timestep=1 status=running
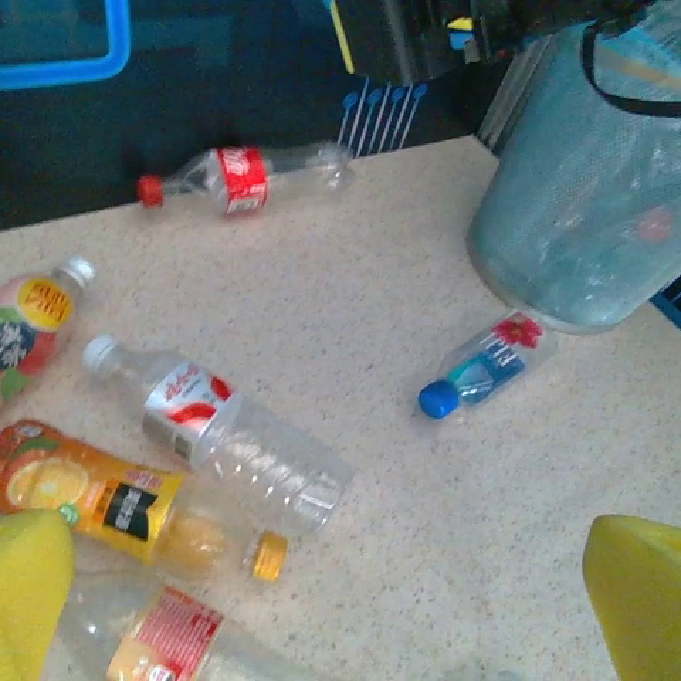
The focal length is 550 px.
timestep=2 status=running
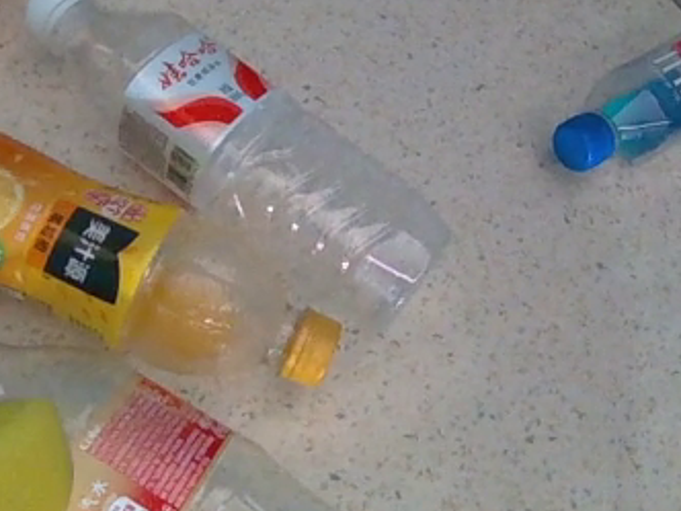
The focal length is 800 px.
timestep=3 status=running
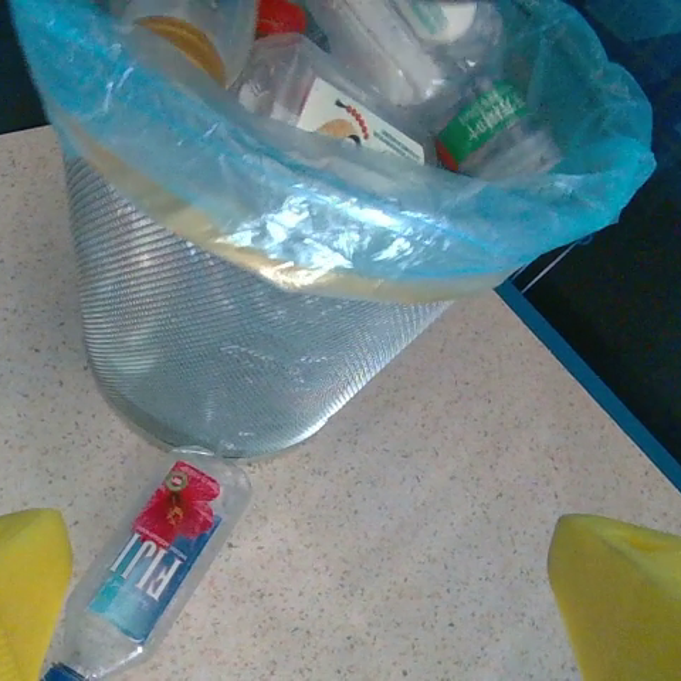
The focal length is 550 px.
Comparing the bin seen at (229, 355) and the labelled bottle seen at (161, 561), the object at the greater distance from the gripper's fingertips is the labelled bottle.
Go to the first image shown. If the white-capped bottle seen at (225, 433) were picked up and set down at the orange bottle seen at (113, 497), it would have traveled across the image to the left.
